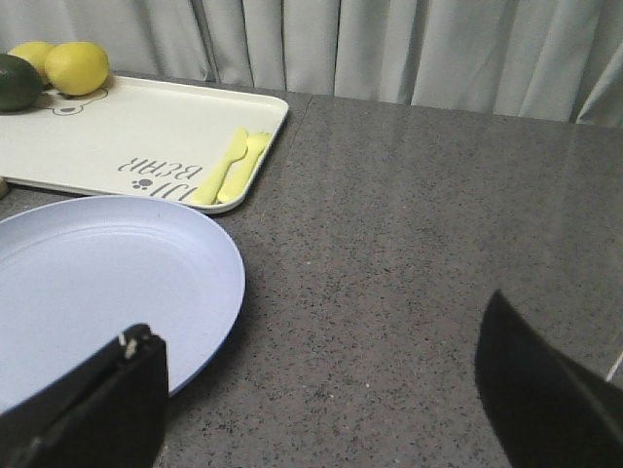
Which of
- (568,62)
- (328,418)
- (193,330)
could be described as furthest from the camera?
(568,62)

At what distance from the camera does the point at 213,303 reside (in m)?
0.358

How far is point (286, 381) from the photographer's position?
320 mm

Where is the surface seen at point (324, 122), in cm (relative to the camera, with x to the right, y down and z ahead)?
(2.1, -13.2, 63.4)

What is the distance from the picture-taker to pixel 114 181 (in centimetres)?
49.1

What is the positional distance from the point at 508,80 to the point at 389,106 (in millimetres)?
162

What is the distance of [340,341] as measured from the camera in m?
0.349

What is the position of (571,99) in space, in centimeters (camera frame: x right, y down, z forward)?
(35.7, -16.6, 65.5)

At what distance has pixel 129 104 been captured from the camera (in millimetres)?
634

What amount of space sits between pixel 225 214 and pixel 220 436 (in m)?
0.222

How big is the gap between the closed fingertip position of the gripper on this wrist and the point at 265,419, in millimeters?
205

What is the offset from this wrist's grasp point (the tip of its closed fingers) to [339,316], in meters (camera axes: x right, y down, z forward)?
(0.021, 0.040, 0.251)

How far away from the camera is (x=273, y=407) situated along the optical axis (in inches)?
12.03

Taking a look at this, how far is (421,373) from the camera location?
0.330 m

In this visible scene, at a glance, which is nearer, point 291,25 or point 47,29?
point 291,25

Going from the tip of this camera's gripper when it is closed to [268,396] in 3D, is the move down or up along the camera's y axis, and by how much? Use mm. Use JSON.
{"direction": "down", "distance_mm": 80}

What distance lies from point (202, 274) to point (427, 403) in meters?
0.192

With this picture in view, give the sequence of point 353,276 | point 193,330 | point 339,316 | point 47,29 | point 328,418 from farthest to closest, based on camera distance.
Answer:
point 47,29 → point 353,276 → point 339,316 → point 193,330 → point 328,418

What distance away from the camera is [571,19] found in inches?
23.33

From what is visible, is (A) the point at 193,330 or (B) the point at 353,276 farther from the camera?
(B) the point at 353,276

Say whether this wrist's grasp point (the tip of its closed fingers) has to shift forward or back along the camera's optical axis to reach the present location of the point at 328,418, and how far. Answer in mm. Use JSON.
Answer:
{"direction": "forward", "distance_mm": 185}

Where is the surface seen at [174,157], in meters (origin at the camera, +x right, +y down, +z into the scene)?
(-0.149, -0.073, 0.535)

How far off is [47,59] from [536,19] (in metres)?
0.618

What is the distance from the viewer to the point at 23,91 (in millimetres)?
579

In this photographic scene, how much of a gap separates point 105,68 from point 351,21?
1.094 feet

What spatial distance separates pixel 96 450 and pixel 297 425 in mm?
230
